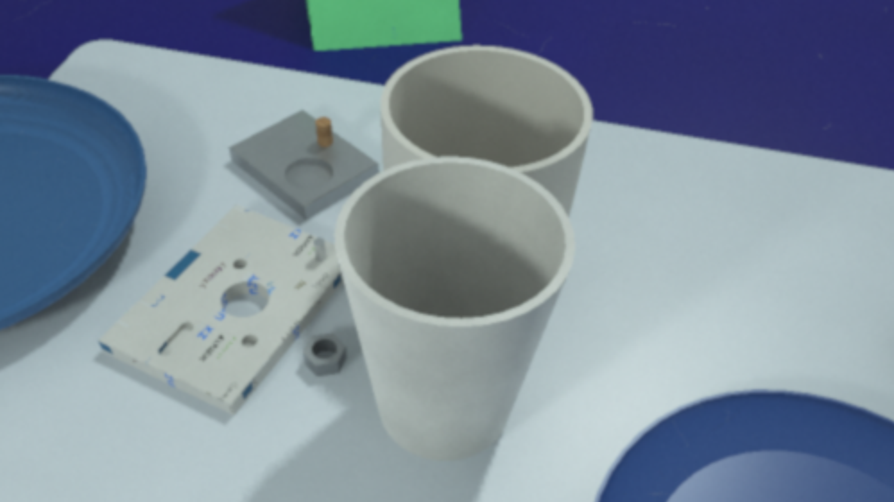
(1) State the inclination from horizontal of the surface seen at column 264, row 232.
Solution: 0°
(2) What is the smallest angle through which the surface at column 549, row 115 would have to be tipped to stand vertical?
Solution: 1°
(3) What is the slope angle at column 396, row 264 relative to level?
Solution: 83°
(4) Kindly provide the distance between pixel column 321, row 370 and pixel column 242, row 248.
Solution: 80 millimetres
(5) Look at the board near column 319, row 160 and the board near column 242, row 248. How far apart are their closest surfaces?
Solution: 14 millimetres
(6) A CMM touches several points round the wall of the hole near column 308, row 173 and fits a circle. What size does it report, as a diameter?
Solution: 25 millimetres
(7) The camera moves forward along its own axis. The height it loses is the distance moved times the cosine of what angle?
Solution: 45°
